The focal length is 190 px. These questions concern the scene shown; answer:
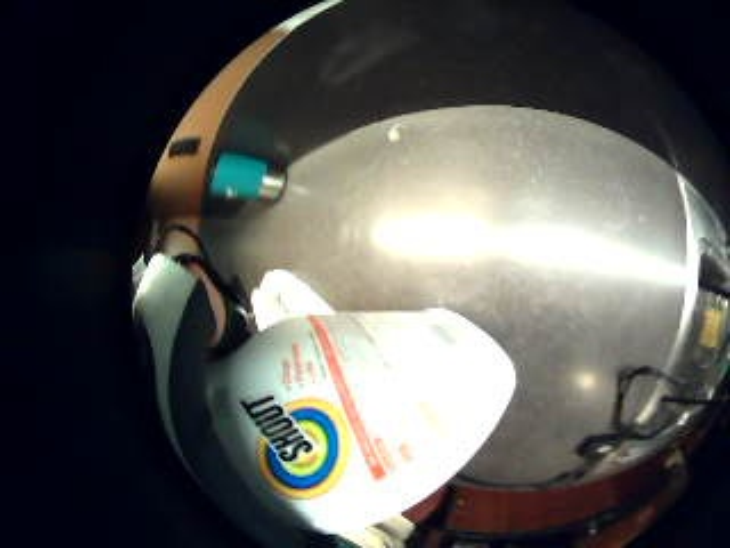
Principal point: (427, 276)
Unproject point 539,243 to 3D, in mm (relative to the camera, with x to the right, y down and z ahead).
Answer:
(100, -30, 148)

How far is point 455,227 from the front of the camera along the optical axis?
0.554 ft

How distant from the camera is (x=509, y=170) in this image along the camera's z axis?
0.495 ft

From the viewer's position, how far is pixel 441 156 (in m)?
0.17

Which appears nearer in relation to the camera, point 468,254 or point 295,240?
point 468,254

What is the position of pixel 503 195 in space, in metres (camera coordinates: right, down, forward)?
(0.070, -0.075, 0.155)

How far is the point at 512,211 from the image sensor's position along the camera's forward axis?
0.503 ft

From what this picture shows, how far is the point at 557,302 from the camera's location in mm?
145

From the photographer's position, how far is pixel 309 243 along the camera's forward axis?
225 millimetres

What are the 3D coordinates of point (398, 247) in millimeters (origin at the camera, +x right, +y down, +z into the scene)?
(-30, -29, 186)

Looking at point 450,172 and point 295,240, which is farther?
point 295,240

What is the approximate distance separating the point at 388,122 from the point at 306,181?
5.99 inches

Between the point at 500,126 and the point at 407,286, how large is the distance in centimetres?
20.1

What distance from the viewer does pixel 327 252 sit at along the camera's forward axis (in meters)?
0.21

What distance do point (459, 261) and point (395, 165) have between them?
5.01 inches

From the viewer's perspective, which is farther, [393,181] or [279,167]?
[279,167]

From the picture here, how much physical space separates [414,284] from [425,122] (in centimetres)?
18.9

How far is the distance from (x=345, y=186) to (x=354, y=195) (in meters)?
0.02

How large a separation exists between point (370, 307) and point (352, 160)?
0.19m

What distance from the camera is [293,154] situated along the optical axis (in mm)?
222

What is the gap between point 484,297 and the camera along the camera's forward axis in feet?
0.54
